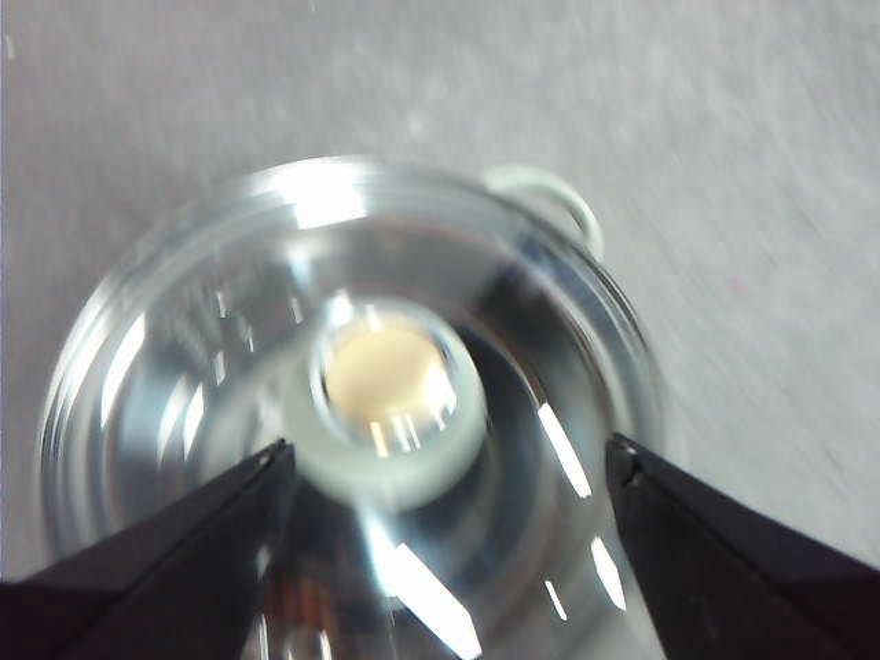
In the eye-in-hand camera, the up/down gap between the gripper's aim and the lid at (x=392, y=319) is 0.1 inches up.
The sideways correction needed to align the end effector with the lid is 0.7 inches to the left.
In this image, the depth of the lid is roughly 8.1 inches.
